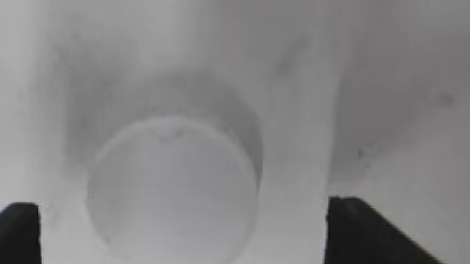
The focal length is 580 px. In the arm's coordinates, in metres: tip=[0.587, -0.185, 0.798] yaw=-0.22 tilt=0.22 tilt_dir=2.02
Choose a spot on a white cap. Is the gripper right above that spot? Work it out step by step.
White cap: pixel (173, 194)
Where the gripper would land: (193, 205)
Offset right in the image: about -0.005 m
Offset up in the image: about 0.003 m
Image right, in the arm's axes = (cos(yaw), sin(yaw)) = (cos(-0.22), sin(-0.22)) = (0.976, -0.218)
Image up, in the arm's axes = (-sin(yaw), cos(yaw)) = (0.218, 0.976)
Move = offset right * image right + offset up * image up = -0.005 * (0.976, -0.218) + 0.003 * (0.218, 0.976) = (-0.004, 0.004) m
Target = tip + move = (0.587, -0.185) + (-0.004, 0.004) = (0.583, -0.181) m
Length of the move = sqrt((-0.004)^2 + 0.004^2) = 0.006 m
Lined up (within 0.02 m)? 0.006 < 0.02, so yes
